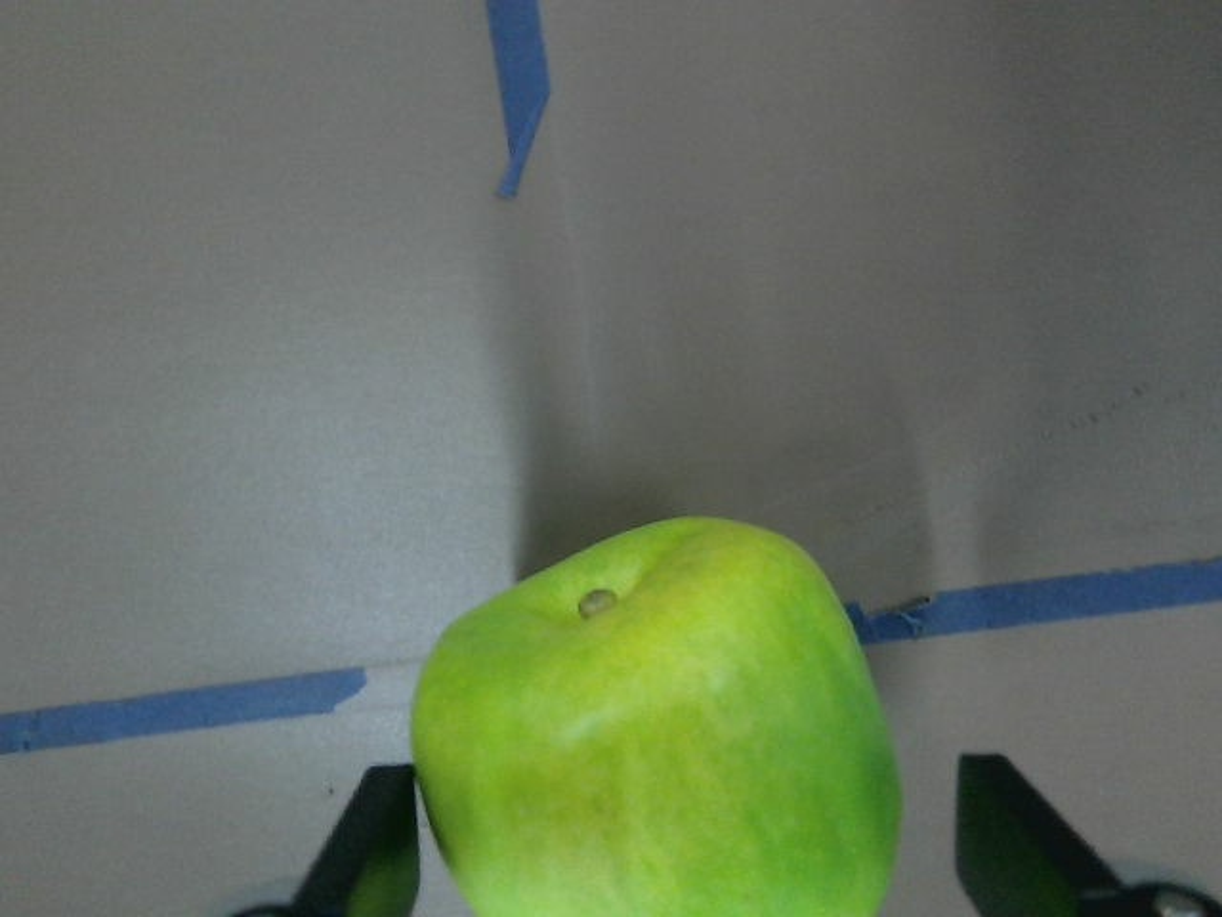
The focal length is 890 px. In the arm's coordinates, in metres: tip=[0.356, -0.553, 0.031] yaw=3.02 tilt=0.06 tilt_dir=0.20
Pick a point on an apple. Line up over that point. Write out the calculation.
Apple: pixel (652, 736)
Spot straight below the gripper: (680, 778)
Gap right in the image ≈ -0.005 m
Gap up in the image ≈ 0.024 m
Image right, in the arm's axes = (cos(yaw), sin(yaw)) = (cos(3.02), sin(3.02)) = (-0.993, 0.121)
Image up, in the arm's axes = (-sin(yaw), cos(yaw)) = (-0.121, -0.993)
Move = gap right * image right + gap up * image up = -0.005 * (-0.993, 0.121) + 0.024 * (-0.121, -0.993) = (0.002, -0.024) m
Target = tip + move = (0.356, -0.553) + (0.002, -0.024) = (0.358, -0.577) m
Distance to move = sqrt(0.002^2 + (-0.024)^2) = 0.024 m
Lined up already (within 0.02 m)? 0.024 >= 0.02, so no
